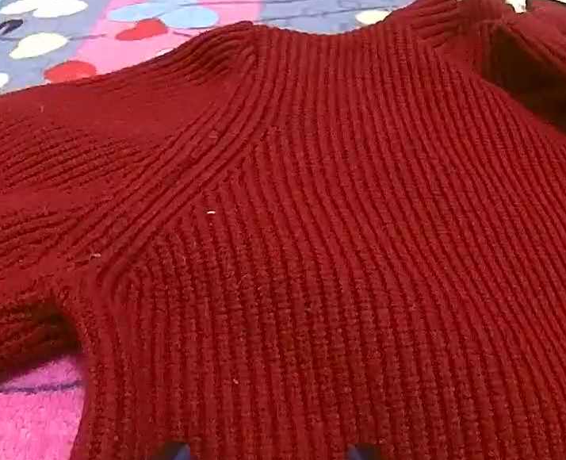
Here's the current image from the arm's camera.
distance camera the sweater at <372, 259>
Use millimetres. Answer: 194 millimeters
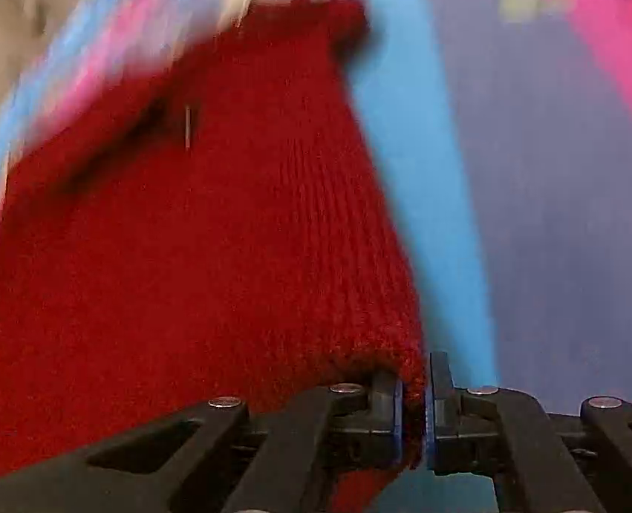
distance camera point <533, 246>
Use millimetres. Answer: 269 millimeters
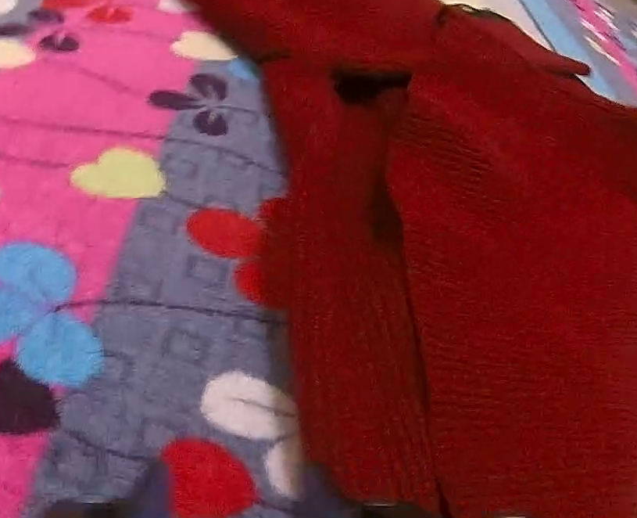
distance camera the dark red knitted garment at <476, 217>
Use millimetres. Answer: 305 millimeters
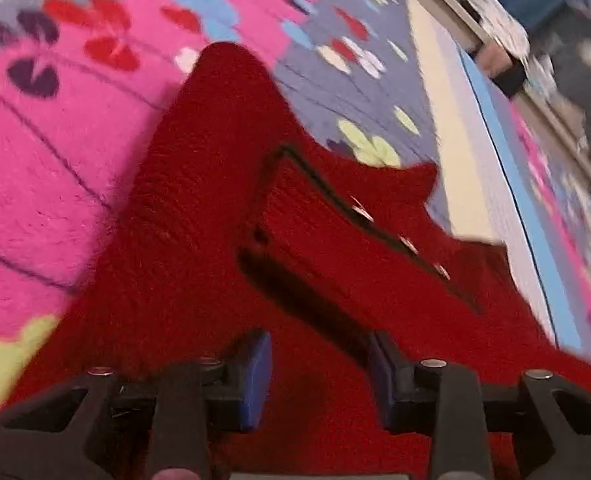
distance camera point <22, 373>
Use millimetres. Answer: 122 millimeters
